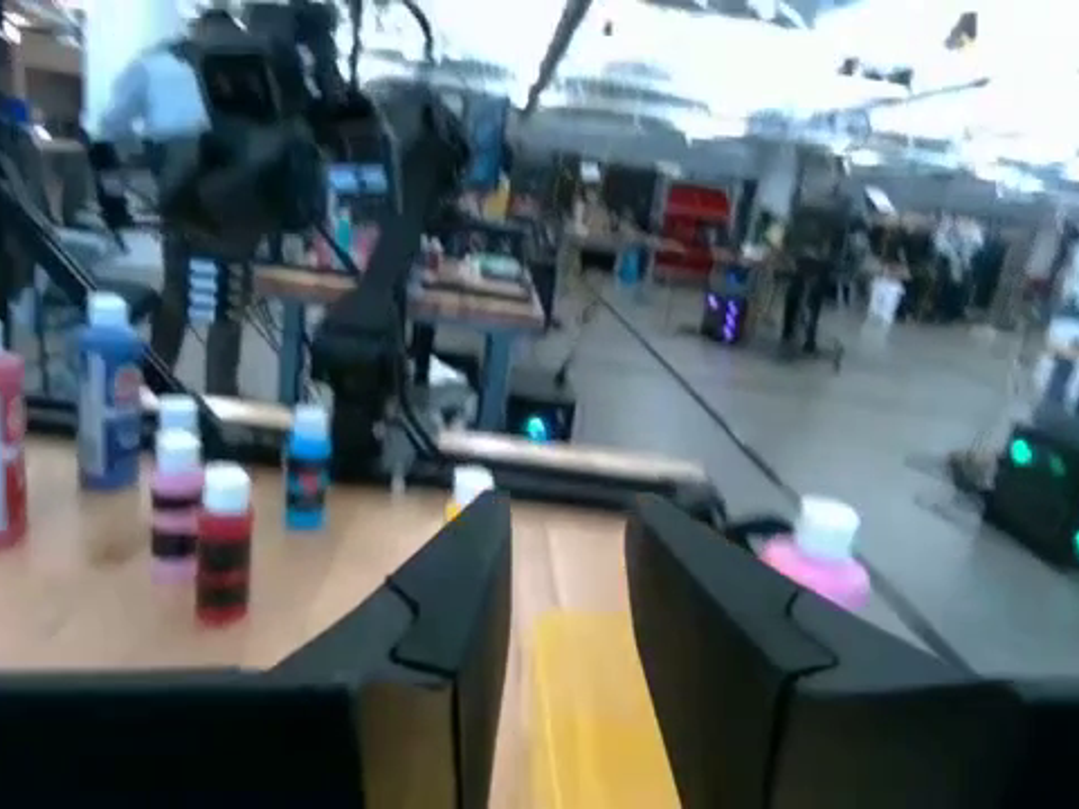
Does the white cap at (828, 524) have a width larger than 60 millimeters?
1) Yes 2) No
2)

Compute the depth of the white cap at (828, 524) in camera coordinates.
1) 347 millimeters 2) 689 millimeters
1)

